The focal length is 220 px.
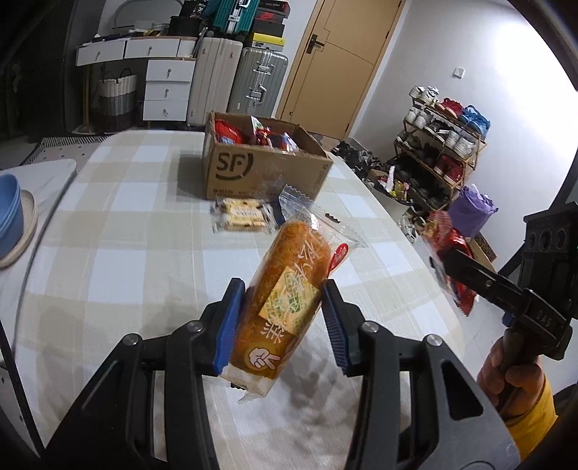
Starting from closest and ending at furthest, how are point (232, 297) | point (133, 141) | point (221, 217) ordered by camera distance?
point (232, 297), point (221, 217), point (133, 141)

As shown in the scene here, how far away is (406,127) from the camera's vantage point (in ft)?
6.803

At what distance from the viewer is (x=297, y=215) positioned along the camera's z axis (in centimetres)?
13.7

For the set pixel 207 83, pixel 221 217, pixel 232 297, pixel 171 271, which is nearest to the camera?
pixel 232 297

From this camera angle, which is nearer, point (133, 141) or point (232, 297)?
point (232, 297)

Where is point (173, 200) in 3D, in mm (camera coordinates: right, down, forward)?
(-193, -49, 349)

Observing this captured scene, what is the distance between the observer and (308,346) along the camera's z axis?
23.4 centimetres

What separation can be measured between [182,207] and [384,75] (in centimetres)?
365.2

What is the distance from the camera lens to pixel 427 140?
180.6 centimetres

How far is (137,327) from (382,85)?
3772mm

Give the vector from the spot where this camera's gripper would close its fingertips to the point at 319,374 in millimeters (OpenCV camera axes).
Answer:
(40, 132, 79)

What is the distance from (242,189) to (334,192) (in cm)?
23.9

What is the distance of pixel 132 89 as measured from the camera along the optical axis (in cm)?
136.3

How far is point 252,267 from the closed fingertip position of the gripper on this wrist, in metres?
0.171

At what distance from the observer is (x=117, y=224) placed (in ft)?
0.889

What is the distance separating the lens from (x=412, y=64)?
200.3 cm

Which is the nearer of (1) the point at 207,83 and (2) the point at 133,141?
(2) the point at 133,141

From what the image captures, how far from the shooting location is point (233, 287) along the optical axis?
10.5cm

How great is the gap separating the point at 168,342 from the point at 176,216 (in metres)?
0.298

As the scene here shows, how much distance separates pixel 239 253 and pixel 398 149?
105.31 inches

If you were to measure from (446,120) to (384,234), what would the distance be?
200.6cm

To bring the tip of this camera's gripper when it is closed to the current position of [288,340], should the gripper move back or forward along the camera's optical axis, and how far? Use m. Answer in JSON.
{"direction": "back", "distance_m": 0.034}

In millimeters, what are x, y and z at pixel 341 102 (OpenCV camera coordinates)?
(883, -1919, 2891)

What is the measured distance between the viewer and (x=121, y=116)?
4.782 ft

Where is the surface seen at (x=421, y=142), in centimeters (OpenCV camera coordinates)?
(147.5, -91.9, 190.2)

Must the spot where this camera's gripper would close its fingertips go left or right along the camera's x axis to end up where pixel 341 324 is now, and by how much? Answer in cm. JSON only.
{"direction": "right", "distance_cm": 2.3}

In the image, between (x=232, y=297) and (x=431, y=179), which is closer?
(x=232, y=297)
